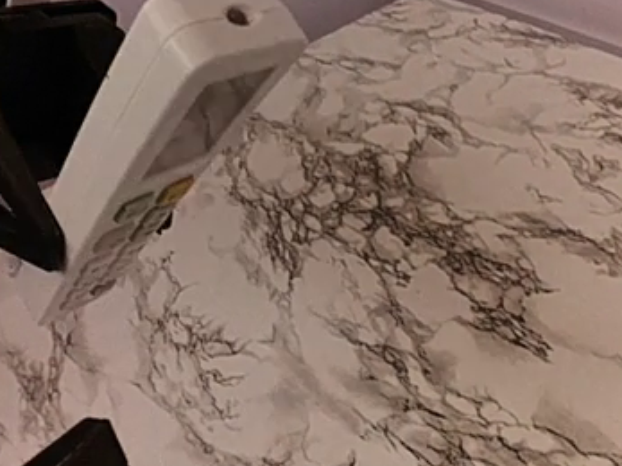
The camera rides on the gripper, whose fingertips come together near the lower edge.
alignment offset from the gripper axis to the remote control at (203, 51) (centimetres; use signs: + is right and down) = (-3, -5)
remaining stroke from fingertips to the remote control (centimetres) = 5
